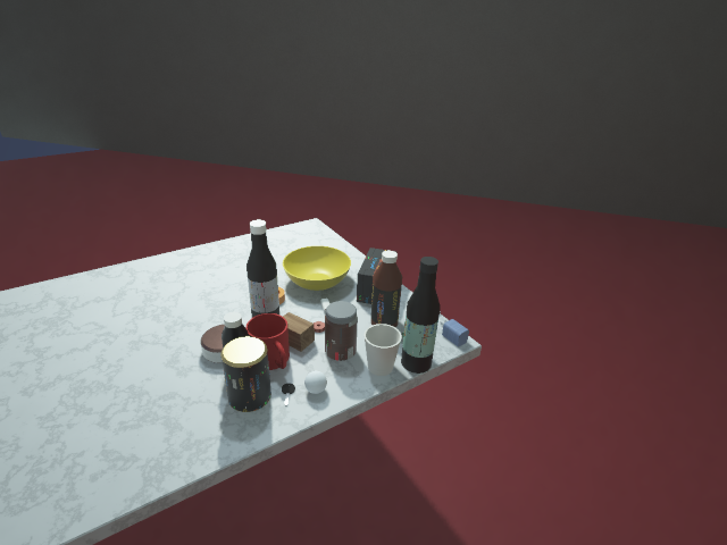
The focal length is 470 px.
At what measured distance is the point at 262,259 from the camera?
2.987 ft

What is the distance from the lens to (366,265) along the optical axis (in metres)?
1.07

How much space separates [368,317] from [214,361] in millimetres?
338

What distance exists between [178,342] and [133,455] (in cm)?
26.7

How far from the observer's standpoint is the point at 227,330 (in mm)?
809

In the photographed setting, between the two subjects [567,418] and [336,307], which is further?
[567,418]

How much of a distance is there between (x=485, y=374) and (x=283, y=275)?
4.128 ft

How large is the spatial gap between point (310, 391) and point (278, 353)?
10.1 centimetres

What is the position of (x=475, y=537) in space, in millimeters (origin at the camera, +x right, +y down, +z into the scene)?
(349, 828, 1453)

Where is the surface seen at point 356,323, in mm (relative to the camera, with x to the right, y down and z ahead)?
(-14, 95, 877)

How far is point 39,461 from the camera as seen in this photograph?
0.70 meters

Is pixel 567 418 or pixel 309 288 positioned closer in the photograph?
pixel 309 288

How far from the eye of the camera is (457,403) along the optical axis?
75.70 inches

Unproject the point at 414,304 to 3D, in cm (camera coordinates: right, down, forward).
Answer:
(8.9, 5.7, 82.1)

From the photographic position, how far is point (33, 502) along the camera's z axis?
25.32 inches

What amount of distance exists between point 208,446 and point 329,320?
0.954 ft

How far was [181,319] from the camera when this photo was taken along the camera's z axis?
1.00 meters

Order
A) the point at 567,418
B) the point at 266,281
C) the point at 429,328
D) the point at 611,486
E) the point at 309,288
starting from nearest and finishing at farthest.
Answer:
1. the point at 429,328
2. the point at 266,281
3. the point at 309,288
4. the point at 611,486
5. the point at 567,418

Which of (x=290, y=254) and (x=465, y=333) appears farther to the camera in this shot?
(x=290, y=254)

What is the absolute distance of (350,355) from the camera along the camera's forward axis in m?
0.91

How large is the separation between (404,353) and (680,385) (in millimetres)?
1811

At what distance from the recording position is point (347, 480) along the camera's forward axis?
5.260ft

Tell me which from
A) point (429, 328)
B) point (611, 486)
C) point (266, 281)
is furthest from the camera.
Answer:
point (611, 486)
